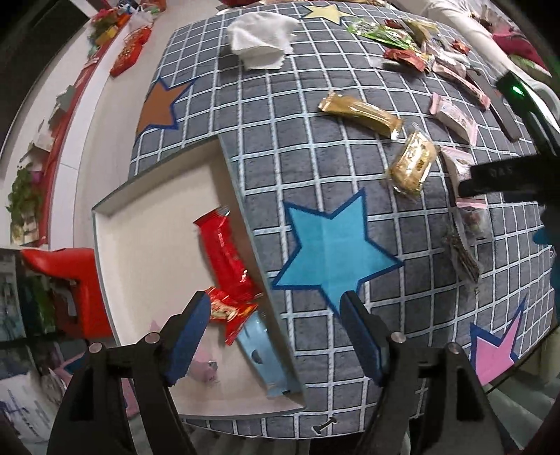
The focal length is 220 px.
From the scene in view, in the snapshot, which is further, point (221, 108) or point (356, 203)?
point (221, 108)

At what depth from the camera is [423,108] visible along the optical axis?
199 mm

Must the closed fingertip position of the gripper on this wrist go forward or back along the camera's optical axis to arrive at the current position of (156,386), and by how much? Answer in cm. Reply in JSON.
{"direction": "back", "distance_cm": 8.3}

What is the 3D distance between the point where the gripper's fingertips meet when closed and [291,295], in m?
0.079

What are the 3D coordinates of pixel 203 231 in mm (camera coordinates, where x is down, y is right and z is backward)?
(-8, -72, -206)

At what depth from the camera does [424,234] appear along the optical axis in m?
0.189

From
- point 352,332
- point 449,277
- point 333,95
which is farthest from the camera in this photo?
point 333,95

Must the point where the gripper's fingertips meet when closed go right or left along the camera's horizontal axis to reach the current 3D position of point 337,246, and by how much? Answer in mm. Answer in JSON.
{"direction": "right", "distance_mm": 59}

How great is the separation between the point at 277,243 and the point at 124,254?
0.671ft

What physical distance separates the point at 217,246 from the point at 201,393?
18.4 centimetres

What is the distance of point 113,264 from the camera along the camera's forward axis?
23.2 centimetres

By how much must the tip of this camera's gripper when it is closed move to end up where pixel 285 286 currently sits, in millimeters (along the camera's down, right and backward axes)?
(11, 9, -77)

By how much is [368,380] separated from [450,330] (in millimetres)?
112

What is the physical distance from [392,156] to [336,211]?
0.310 feet

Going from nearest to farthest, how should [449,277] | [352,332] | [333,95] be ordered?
[352,332], [449,277], [333,95]

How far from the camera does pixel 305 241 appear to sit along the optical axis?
0.209 m

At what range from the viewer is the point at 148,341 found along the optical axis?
66mm

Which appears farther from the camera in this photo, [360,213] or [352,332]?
[360,213]

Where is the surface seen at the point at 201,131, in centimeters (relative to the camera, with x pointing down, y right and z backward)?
(-13.7, -9.5, -23.9)

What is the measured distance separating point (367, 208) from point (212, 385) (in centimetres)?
26.1

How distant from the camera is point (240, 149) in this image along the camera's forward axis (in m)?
0.228

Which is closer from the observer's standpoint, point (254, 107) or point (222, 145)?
point (222, 145)

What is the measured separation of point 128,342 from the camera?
20.9 cm

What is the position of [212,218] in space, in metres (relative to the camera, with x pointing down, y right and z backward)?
(-0.020, -0.062, -0.205)

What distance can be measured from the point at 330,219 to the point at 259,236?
0.073m

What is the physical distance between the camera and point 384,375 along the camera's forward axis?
0.184 feet

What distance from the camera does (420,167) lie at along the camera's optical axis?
0.608 feet
